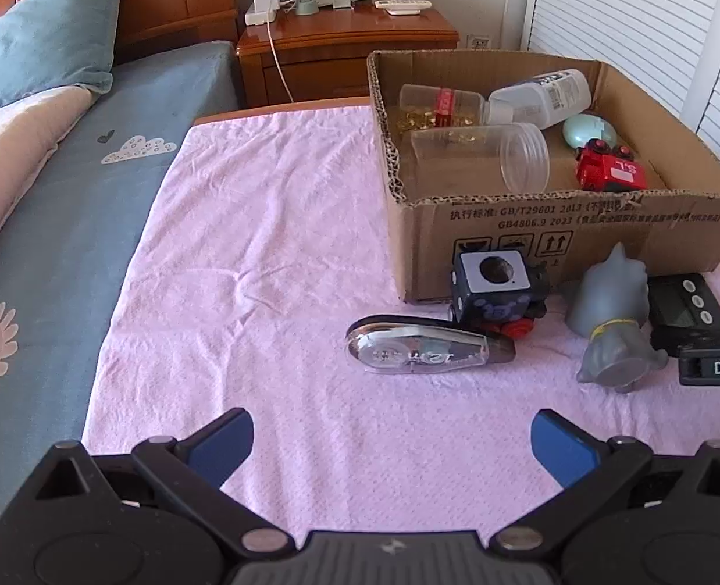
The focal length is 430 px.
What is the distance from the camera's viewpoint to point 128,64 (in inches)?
33.57

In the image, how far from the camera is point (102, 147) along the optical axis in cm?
58.4

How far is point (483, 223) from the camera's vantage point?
0.670ft

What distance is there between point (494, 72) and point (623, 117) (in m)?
0.136

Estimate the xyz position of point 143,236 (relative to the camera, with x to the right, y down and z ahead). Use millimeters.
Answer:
(-171, -45, 311)

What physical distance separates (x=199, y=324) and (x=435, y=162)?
0.207m

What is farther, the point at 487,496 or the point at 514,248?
the point at 514,248

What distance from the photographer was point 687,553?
42 millimetres

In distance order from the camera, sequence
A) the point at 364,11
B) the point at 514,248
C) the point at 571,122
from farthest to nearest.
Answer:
the point at 364,11
the point at 571,122
the point at 514,248

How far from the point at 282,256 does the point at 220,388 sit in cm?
9.8

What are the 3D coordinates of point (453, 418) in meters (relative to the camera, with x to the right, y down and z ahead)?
(0.047, 0.063, 0.207)

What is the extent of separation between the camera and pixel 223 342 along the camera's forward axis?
0.801ft

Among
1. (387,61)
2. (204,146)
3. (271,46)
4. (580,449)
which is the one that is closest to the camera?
(580,449)

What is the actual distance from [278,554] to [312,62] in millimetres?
930

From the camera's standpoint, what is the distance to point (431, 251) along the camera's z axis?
0.218 meters

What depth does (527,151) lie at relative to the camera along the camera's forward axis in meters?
0.249

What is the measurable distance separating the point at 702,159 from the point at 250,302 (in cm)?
34.5

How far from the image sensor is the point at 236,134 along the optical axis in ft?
1.312

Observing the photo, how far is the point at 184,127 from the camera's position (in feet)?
1.991

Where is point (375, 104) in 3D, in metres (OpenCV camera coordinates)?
(0.009, -0.129, 0.277)

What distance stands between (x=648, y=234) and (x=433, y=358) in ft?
0.494

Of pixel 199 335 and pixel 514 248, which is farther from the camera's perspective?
pixel 199 335
